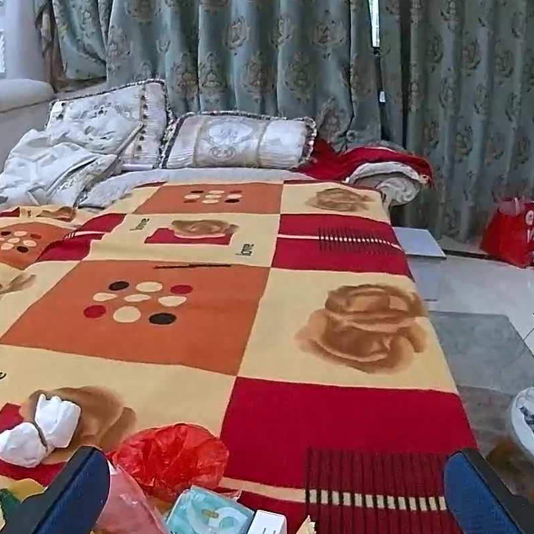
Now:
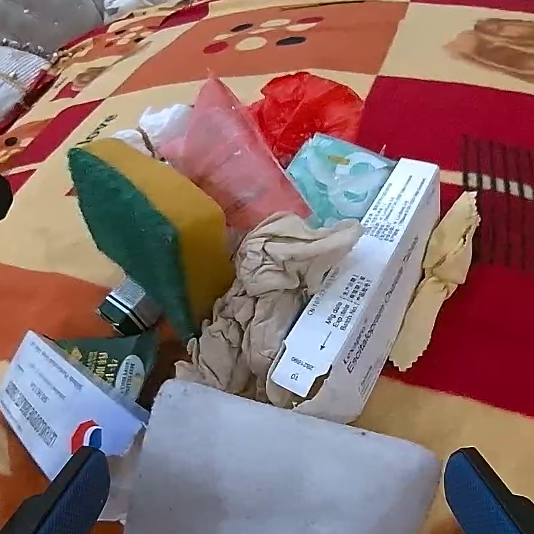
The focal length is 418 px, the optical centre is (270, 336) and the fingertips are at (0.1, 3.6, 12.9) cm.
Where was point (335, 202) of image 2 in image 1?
out of view
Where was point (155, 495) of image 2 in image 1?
out of view
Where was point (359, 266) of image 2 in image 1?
out of view
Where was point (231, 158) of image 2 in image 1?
[136, 530]
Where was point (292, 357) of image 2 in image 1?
out of view
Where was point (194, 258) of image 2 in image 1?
out of view
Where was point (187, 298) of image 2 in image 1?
out of view
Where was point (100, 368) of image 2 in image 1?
out of view
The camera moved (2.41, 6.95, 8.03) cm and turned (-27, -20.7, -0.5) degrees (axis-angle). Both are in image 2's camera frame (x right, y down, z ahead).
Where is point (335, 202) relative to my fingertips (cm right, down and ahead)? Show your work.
In image 1: out of view, so can't triangulate
Depth by eye ≈ 17.7 cm
Right of the camera ≈ 2.9 cm
Down from the camera ≈ -6.0 cm
Offset = (right, down, depth) - fingertips = (2.9, -6.0, 17.7) - (0.1, 3.6, 12.9) = (2.8, -9.6, 4.8) cm
Between the fingers? no
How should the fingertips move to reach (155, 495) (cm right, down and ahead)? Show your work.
In image 1: out of view, so can't triangulate
Depth by eye ≈ 11.0 cm
Right of the camera ≈ -3.3 cm
Down from the camera ≈ 4.5 cm
Offset = (right, down, depth) - fingertips = (-3.3, 4.5, 11.0) - (0.1, 3.6, 12.9) = (-3.4, 0.9, -1.9) cm
Between the fingers? maybe
